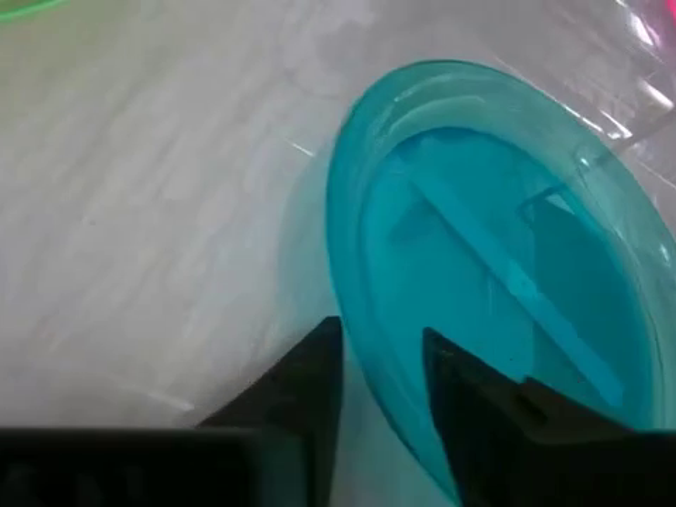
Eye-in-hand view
### Please tell me the depth of the spot at pixel 479,452 as seen from the camera.
a: 114 millimeters b: 180 millimeters c: 72 millimeters
c

### Please tell me the depth of the spot at pixel 17,221 as seen from the camera.
a: 149 millimeters b: 81 millimeters
b

### Please tell me the depth of the spot at pixel 638,457 as seen from the camera.
a: 75 millimeters b: 39 millimeters
b

